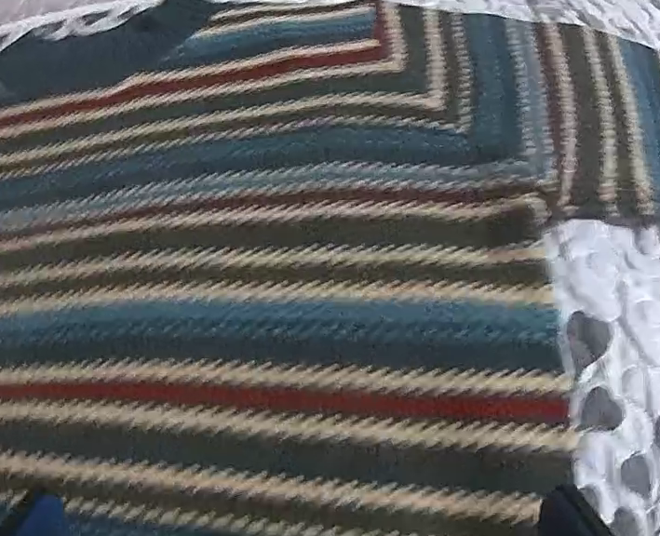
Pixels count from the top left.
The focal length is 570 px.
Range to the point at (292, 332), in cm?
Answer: 24.6cm or so.
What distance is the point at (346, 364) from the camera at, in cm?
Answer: 23.6cm.
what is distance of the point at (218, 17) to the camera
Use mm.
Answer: That's 367mm.
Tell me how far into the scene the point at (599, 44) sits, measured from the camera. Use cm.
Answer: It's about 34.3cm away.
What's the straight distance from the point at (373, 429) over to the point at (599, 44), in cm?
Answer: Best guess: 30.5cm.
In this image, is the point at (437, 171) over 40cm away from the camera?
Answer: no
